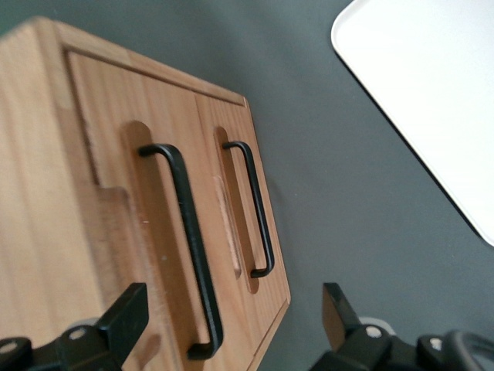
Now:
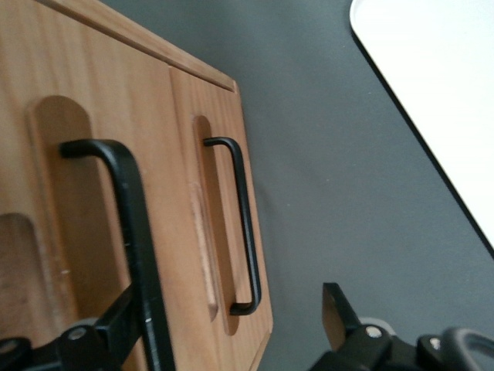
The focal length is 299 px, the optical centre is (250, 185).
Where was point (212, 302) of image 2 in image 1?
[236, 267]
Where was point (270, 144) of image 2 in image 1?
[277, 145]
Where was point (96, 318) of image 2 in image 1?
on the gripper
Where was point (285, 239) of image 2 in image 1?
[295, 223]
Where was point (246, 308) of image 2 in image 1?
[263, 271]
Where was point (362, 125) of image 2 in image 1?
[350, 124]
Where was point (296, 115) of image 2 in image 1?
[295, 121]
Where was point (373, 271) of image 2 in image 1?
[370, 245]
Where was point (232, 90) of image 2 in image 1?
[243, 105]
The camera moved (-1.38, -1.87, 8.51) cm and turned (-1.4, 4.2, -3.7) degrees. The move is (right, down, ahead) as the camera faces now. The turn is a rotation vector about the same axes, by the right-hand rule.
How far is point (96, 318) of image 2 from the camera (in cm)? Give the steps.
Same point in image 1: it moves with the camera, so can't triangulate
Depth by eye ≈ 12.3 cm
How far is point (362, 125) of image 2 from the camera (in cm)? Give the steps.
Same point in image 1: (350, 124)
Lens distortion: small
Without the rotation = (350, 124) rotated by (1.4, -4.2, 3.7) degrees = (330, 124)
Disparity in x = 330 - 362 = -32 px
Pixels from centre = 330 - 250 = 80 px
Depth = (focal length · move right - pixels from centre · move ahead) / disparity = (299 · (-1.38) - 80 · 8.51) / (-32) = (-412.62 - 680.8) / (-32) = -1093.42 / (-32) = 34.2 cm
